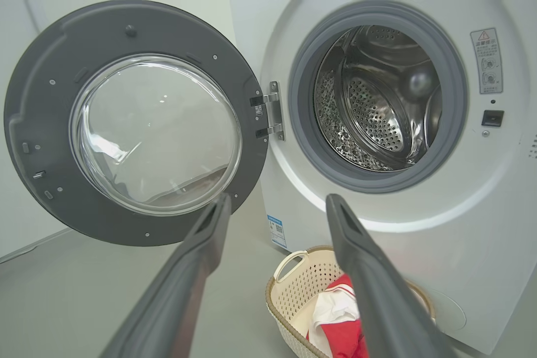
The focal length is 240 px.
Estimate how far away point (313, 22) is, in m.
0.407
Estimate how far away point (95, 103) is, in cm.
36.1
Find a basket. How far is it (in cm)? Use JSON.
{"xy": [294, 288], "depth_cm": 55.7}
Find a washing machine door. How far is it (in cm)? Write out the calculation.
Location: (134, 125)
Endpoints: (23, 181), (245, 61)
Size in pixels = √((245 - 23)² + (181 - 61)²) = 252 px
Real size ≈ 41.2 cm
Distance = focal length · real size / size in pixels = 240 · 41.2 / 252 = 39.2 cm
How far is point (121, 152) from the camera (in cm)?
39.3
